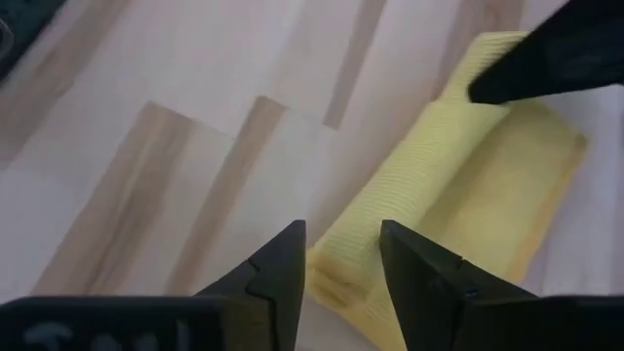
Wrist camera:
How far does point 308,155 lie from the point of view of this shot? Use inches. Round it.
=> 6
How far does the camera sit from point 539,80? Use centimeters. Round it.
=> 14
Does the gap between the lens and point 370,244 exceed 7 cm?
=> yes
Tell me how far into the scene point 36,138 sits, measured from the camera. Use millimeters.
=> 130
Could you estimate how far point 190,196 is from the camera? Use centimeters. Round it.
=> 14
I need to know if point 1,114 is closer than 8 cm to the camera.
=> no
